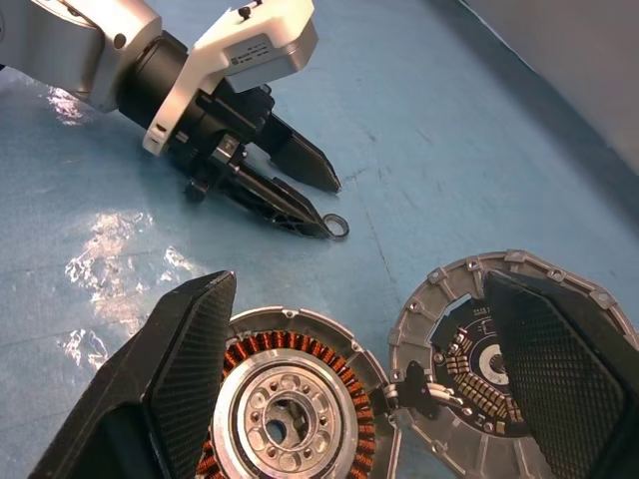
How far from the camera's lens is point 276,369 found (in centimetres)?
16.7

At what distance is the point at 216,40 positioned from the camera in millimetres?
172

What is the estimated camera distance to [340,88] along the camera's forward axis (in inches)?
14.90

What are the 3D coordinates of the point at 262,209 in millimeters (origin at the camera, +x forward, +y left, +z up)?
(233, 31, 18)

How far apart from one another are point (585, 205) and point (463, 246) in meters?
0.218

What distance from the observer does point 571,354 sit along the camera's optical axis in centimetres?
6.9

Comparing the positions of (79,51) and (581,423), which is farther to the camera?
(79,51)

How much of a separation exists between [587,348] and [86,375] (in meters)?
0.178

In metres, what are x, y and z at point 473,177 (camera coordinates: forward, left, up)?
(0.369, -0.149, 0.059)

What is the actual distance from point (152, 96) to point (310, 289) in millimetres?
134

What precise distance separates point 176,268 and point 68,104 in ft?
0.437

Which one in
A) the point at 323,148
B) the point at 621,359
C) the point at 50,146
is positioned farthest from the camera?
the point at 323,148

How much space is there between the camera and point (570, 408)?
69 millimetres

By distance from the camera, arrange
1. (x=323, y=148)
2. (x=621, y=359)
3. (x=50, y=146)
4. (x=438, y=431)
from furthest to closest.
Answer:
(x=323, y=148), (x=50, y=146), (x=438, y=431), (x=621, y=359)

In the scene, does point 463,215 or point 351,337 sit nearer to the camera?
point 351,337

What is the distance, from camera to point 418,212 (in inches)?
12.08

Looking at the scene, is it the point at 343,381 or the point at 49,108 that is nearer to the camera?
the point at 343,381

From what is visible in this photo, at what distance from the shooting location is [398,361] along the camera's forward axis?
0.176 metres

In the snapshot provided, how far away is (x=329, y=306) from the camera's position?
0.742 ft

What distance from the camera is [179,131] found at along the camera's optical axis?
0.205 m

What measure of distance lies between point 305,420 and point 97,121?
0.214 m

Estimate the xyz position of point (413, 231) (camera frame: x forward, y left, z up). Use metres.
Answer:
(0.291, -0.073, 0.006)

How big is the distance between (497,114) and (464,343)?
391 millimetres
